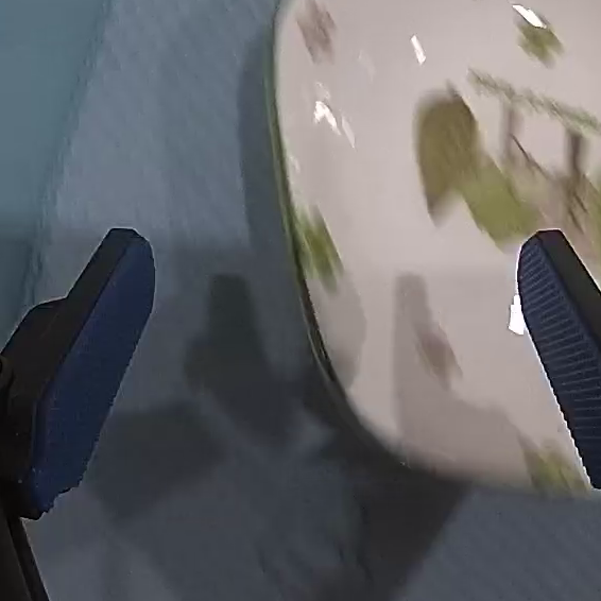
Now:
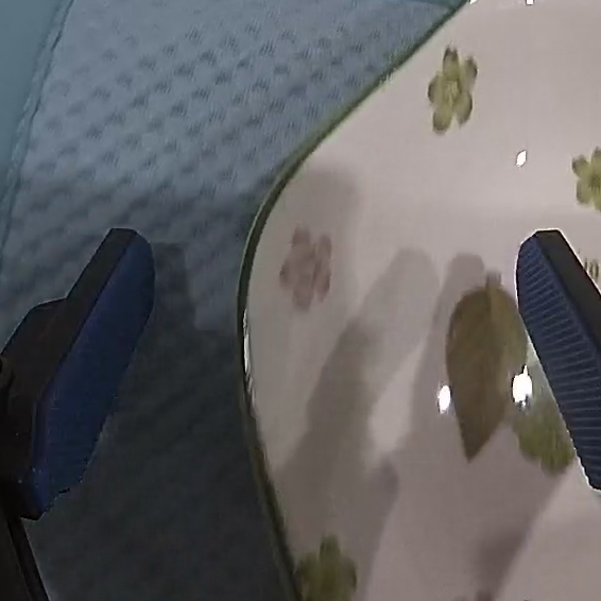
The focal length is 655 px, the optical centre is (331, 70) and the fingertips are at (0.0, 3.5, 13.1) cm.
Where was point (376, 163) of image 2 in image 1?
out of view
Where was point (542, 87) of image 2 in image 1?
out of view
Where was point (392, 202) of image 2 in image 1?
[377, 16]
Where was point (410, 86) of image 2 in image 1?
out of view
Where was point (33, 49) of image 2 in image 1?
out of view
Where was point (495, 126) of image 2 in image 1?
out of view
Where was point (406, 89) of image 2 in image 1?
out of view
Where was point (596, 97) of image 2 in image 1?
out of view
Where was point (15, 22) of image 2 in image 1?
out of view
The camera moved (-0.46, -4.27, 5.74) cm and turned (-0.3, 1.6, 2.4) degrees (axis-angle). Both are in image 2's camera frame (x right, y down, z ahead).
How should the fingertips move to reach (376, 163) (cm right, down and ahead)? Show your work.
Match in image 1: out of view, so can't triangulate
Depth ≈ 11.9 cm
Right of the camera = (x - centre x) * depth / focal length = (376 - 331) * 11.9 / 655 = 0.8 cm
Down from the camera = (y - centre y) * depth / focal length = (163 - 70) * 11.9 / 655 = 1.7 cm
From the fingertips = (right, down, depth) - fingertips = (0.8, 1.7, 11.9) - (0.0, 3.5, 13.1) = (0.8, -1.8, -1.2) cm
Between the fingers? no
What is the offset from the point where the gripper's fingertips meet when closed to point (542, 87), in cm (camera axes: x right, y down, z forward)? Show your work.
Match in image 1: out of view, so can't triangulate
Depth ≈ 15.0 cm
Right of the camera ≈ 5.0 cm
Down from the camera ≈ 0.4 cm
From the fingertips = (right, down, depth) - fingertips = (5.0, 0.4, 15.0) - (0.0, 3.5, 13.1) = (5.0, -3.1, 1.9) cm
Between the fingers? no
